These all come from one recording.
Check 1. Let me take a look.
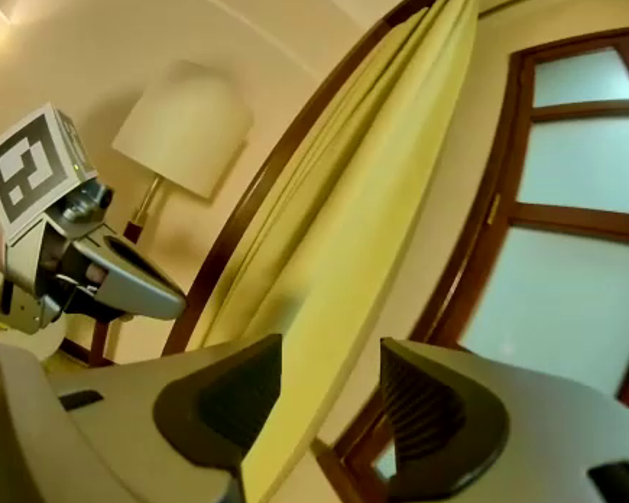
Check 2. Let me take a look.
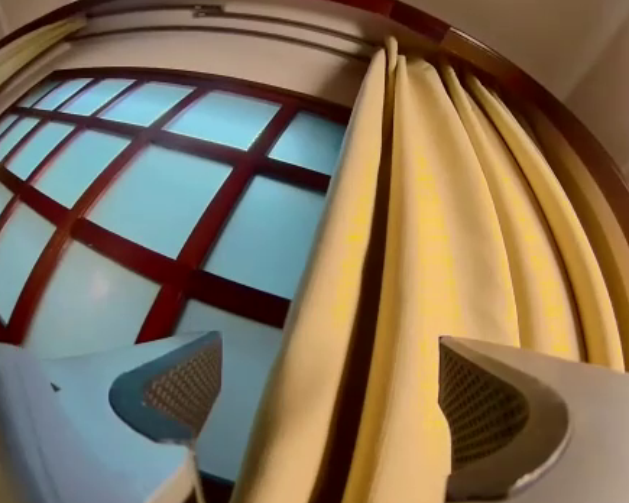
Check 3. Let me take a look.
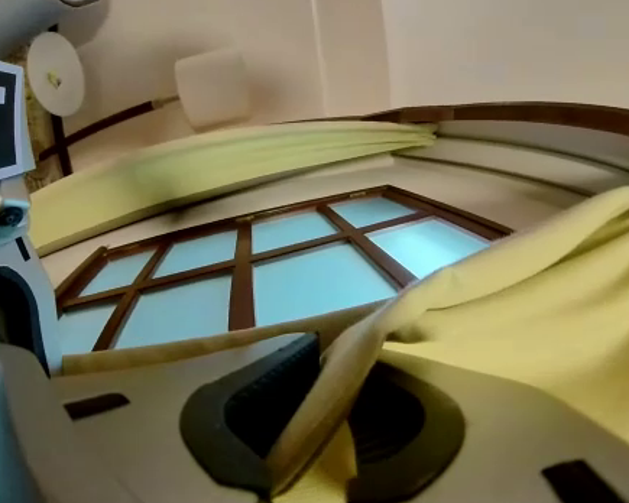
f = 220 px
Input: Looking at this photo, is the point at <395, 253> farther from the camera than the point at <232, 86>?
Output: nope
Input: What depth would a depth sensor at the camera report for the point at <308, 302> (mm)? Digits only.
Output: 343
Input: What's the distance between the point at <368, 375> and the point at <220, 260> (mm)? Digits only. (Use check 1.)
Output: 438
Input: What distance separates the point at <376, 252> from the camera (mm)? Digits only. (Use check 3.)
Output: 431
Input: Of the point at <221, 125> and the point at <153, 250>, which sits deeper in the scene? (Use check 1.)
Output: point at <153, 250>
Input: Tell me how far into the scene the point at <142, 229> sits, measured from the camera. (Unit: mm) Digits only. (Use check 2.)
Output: 323
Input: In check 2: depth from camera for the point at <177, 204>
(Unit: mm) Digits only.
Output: 353
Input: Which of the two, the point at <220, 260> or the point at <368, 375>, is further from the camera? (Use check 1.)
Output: point at <220, 260>
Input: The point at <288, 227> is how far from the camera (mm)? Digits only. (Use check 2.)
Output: 374
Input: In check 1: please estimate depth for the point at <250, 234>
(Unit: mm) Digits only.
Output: 525
